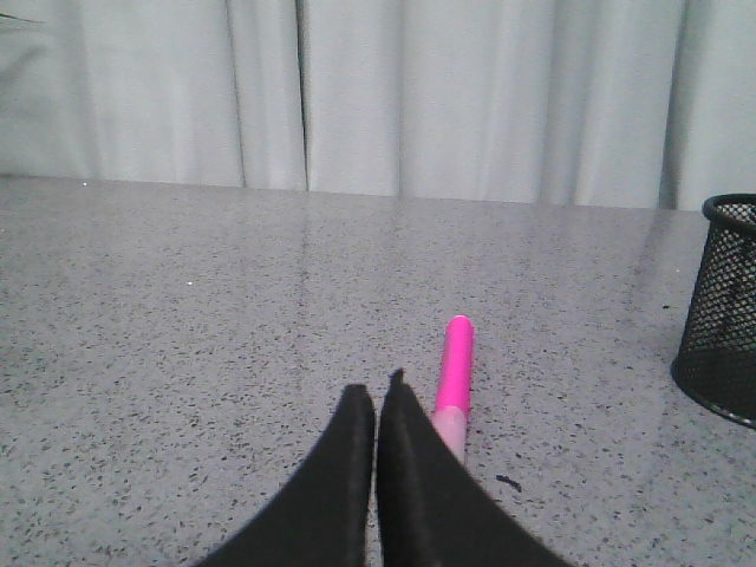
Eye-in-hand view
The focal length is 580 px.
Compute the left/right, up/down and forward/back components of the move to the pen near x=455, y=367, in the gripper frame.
right: 4.2 centimeters, down: 8.3 centimeters and forward: 16.0 centimeters

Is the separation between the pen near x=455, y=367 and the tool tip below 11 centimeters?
no

